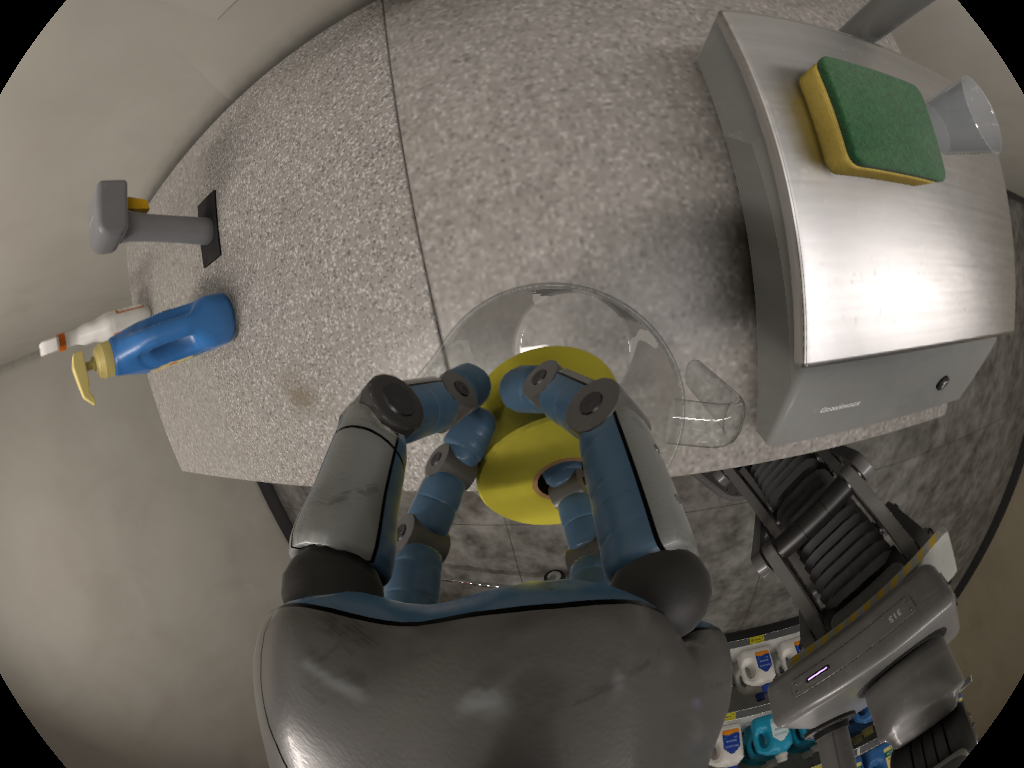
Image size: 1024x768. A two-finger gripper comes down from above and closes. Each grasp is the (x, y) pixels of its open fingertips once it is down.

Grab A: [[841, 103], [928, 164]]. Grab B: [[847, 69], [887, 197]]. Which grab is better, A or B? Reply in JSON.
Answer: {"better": "B", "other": "finger_hits_object"}

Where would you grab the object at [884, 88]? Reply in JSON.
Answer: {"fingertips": [[808, 62], [858, 191]]}

